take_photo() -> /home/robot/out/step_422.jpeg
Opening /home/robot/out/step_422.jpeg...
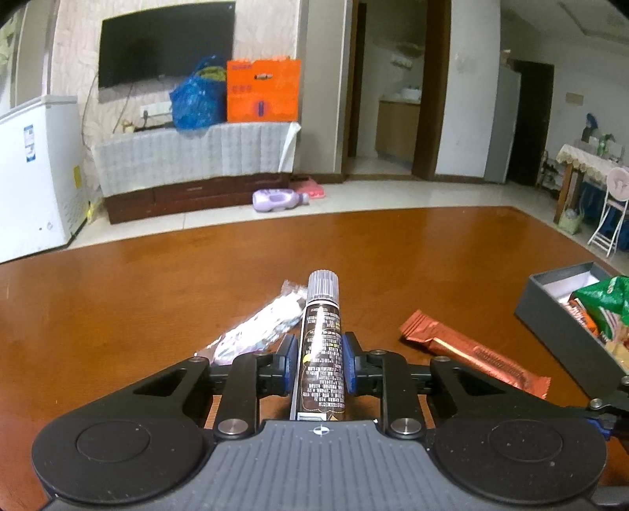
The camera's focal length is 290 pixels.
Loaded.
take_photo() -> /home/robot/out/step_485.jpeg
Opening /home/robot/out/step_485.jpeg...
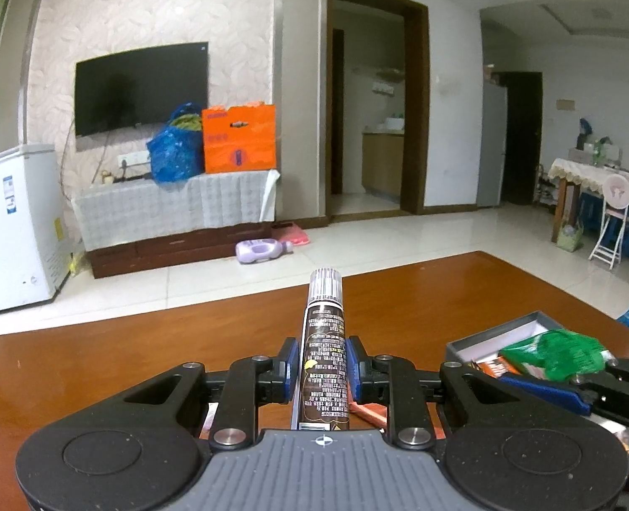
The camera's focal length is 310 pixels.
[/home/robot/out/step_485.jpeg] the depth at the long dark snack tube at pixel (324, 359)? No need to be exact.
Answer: Close to 125 millimeters.
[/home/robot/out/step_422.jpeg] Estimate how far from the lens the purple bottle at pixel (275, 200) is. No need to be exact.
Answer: Estimated at 1657 millimeters.
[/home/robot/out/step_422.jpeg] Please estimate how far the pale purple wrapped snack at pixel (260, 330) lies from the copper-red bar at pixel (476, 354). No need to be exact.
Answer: It's about 156 millimeters.
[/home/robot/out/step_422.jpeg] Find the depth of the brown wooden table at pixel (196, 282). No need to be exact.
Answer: Estimated at 261 millimeters.
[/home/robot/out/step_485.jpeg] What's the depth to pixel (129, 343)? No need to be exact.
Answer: Around 361 millimeters.
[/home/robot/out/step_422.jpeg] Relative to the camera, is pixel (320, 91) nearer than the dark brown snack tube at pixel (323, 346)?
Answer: No
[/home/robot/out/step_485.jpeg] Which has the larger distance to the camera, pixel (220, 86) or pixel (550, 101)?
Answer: Pixel (550, 101), by depth.
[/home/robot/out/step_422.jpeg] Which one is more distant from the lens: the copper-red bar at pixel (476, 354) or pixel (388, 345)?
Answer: Pixel (388, 345) lies farther out.
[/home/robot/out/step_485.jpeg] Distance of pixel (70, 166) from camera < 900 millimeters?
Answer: No
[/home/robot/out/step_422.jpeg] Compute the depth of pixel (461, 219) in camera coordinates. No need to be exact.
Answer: Its depth is about 455 millimeters.
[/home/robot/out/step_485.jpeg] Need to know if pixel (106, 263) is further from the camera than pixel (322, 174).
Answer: No
